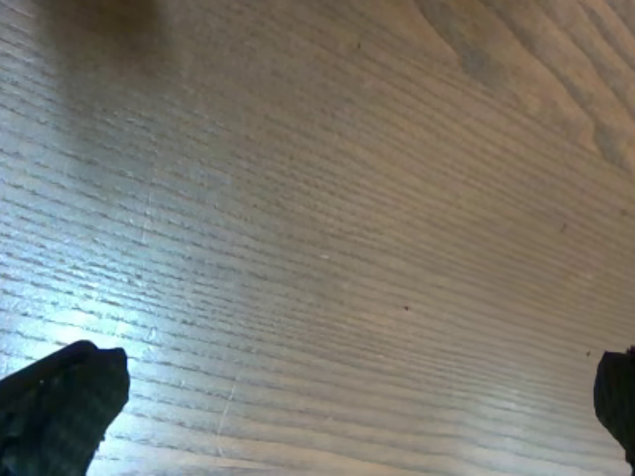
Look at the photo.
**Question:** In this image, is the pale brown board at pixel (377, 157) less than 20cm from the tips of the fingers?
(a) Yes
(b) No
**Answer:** a

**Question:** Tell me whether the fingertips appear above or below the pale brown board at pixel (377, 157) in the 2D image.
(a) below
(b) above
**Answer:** a

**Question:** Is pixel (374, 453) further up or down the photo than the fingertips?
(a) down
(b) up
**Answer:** a

